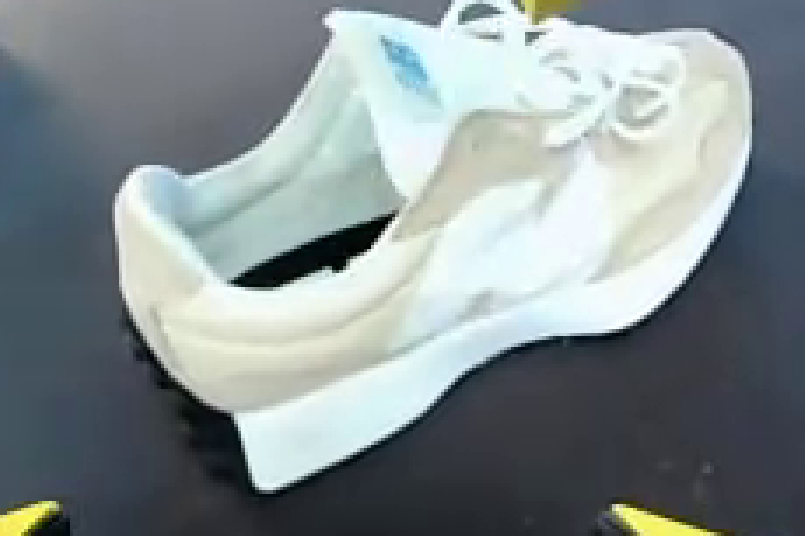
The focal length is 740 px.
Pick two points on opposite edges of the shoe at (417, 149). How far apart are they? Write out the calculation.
True span ≈ 13.8 cm
Edge pixels: (353, 13), (513, 351)
Span in pixels = sqrt((513 - 353)^2 + (351 - 13)^2) = 374 px
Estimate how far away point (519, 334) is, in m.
0.273
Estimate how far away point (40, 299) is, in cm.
39.1
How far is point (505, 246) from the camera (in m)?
0.241
